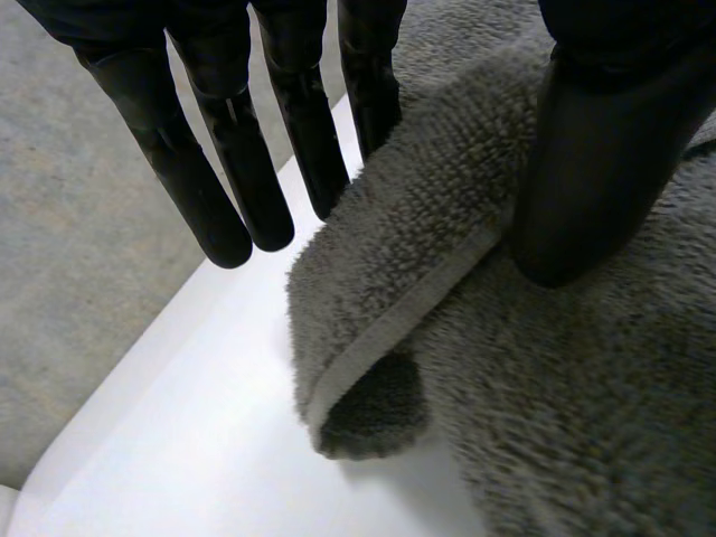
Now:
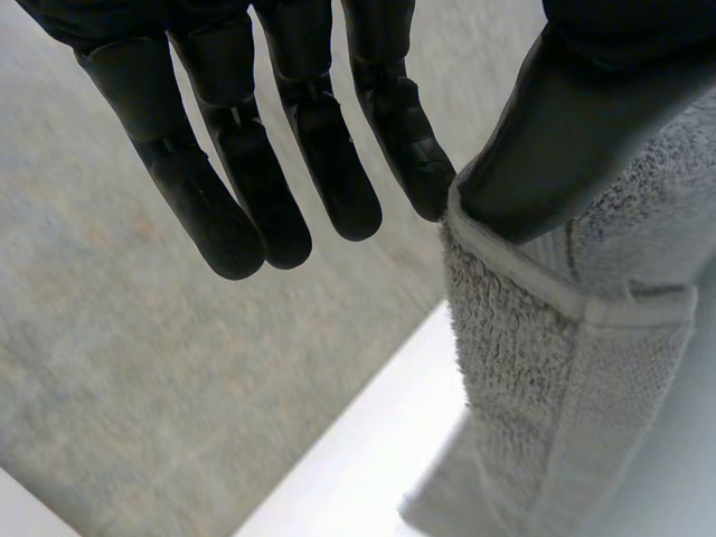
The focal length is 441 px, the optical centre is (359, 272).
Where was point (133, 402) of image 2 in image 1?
out of view
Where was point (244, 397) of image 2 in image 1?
[68, 232]
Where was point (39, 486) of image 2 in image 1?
out of view
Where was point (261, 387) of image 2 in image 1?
[92, 217]
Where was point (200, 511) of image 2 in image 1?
[34, 377]
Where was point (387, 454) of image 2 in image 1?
[253, 284]
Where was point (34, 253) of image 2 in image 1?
out of view
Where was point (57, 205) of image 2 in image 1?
out of view
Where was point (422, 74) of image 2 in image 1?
out of view
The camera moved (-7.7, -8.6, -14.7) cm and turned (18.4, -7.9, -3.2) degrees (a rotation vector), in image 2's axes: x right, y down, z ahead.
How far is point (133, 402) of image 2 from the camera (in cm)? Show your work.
In image 1: out of view, so can't triangulate
Depth ≈ 58.8 cm
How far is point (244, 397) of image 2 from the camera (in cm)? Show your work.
In image 1: (68, 232)
Lens distortion: small
Without the rotation = (68, 232) rotated by (-18.4, 7.9, 3.2) degrees = (143, 359)
Disparity in x = 143 - 244 = -101 px
Pixels from centre = 143 - 359 = -216 px
Depth = (focal length * move right - pixels from centre * move ahead) / disparity = (441 * (-7.7) - (-216) * (-14.7)) / (-101) = (-3395.7 - 3175.2) / (-101) = -6570.9 / (-101) = 65.1 cm
